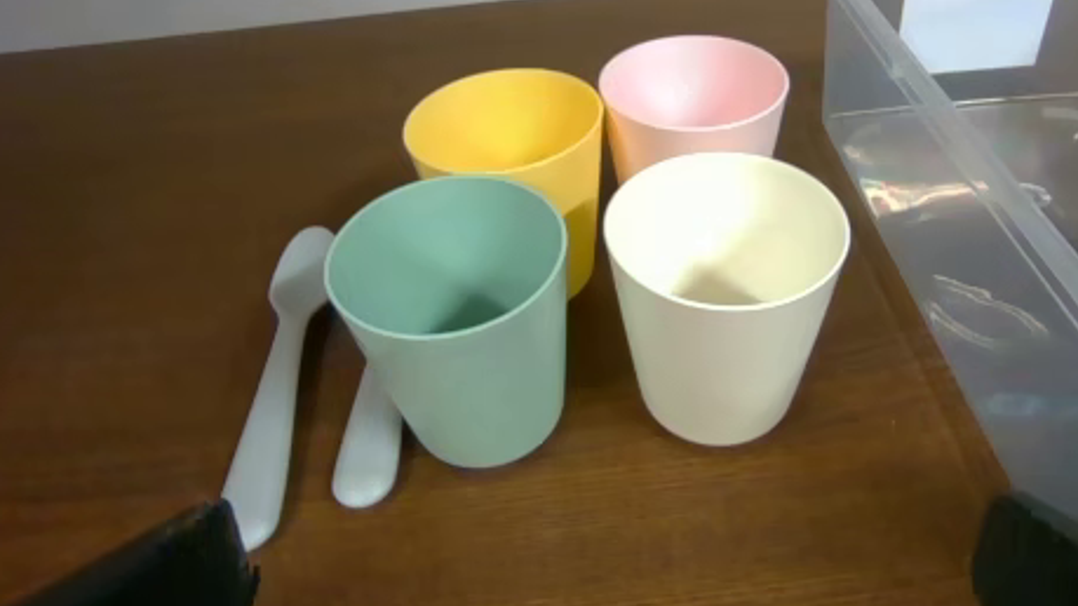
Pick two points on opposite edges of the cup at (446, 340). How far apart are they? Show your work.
Real size ~ 9.7 cm
Opposite edges: (446, 177), (446, 459)
Apparent size = 459 - 177 = 282 px
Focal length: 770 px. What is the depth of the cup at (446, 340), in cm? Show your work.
Depth = focal length * real size / apparent size = 770 * 9.7 / 282 = 26.5 cm
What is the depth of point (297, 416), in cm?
29.7
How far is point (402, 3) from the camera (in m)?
0.584
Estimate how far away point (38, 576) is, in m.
0.254
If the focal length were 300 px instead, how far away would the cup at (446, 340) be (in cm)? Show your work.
Depth = focal length * real size / apparent size = 300 * 9.7 / 282 = 10.3 cm
